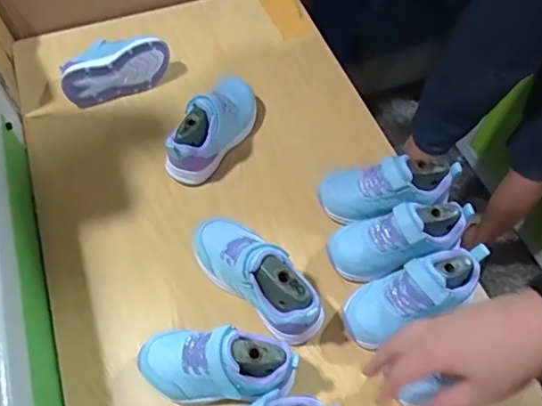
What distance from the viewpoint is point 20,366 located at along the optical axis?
0.420 metres

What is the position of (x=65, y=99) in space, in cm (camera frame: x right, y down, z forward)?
(-30.0, -15.2, 72.6)

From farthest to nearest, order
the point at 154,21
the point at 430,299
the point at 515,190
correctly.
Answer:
the point at 515,190, the point at 154,21, the point at 430,299

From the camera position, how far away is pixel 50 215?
2.010ft

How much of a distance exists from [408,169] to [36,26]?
625 millimetres

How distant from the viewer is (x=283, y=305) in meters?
0.512

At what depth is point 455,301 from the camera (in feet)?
1.754

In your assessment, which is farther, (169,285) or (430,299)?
(169,285)

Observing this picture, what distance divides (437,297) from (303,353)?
0.152 metres

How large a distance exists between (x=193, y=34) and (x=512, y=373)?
25.85 inches

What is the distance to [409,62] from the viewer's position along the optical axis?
1647 mm

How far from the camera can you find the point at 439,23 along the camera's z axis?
151.1 cm

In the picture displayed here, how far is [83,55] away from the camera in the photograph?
2.308 feet

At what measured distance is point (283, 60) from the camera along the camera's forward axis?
80.2cm

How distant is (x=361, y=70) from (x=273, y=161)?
3.537ft

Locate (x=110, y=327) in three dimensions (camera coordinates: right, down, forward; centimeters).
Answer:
(-17.7, 13.8, 55.2)

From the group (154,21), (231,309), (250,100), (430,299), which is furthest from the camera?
(154,21)

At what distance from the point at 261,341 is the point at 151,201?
0.251m

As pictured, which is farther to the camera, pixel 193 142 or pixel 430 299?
pixel 193 142

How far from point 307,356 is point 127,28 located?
1.921 feet

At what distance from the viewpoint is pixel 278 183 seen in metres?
0.675

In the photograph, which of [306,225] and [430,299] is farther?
[306,225]

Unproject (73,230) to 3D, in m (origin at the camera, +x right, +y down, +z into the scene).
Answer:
(-0.240, 0.033, 0.605)
